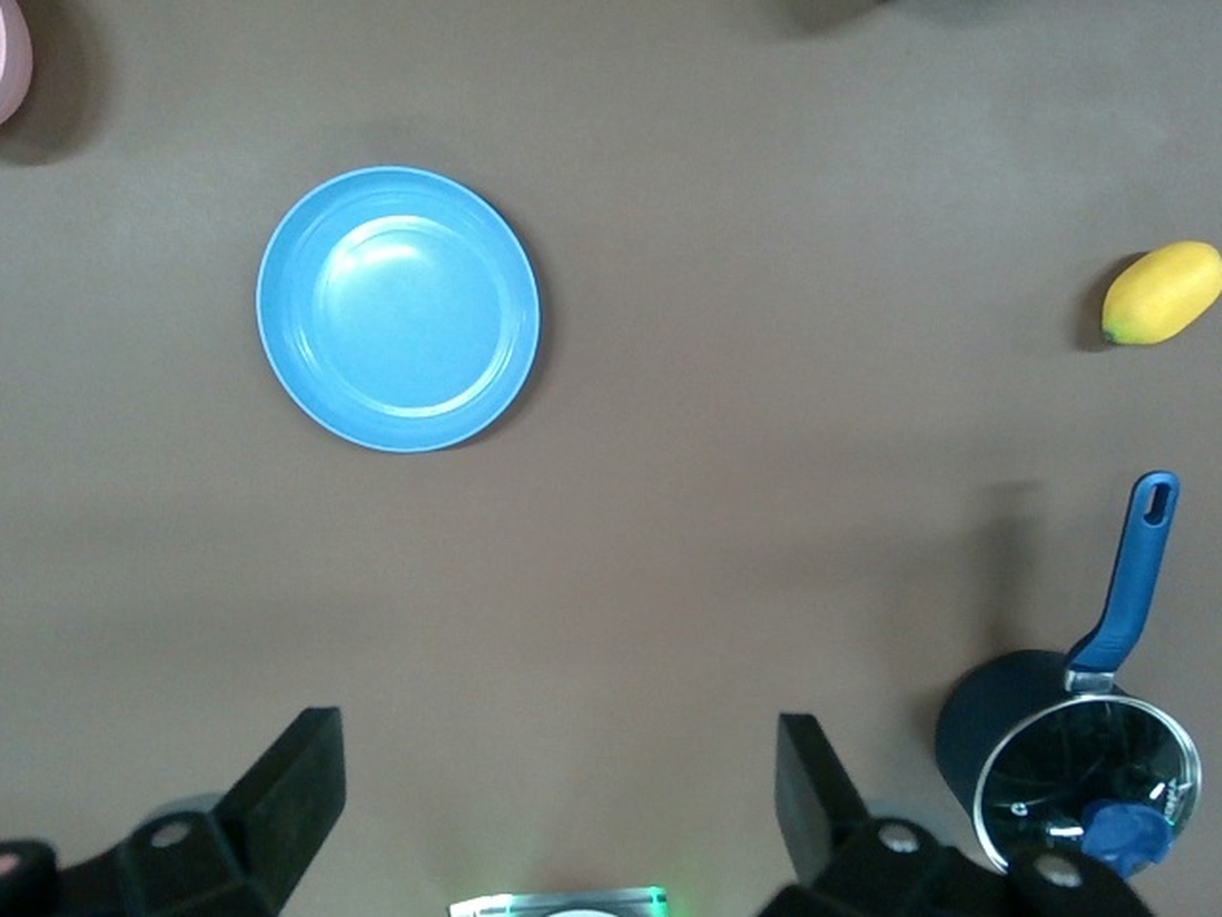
Determine the physical width of the blue plate at 396,300. Answer: 20 cm
Camera-to-blue plate at 396,300 range? Answer: 54 cm
distance the yellow fruit at 1165,291 and the blue plate at 396,300 Answer: 54 cm
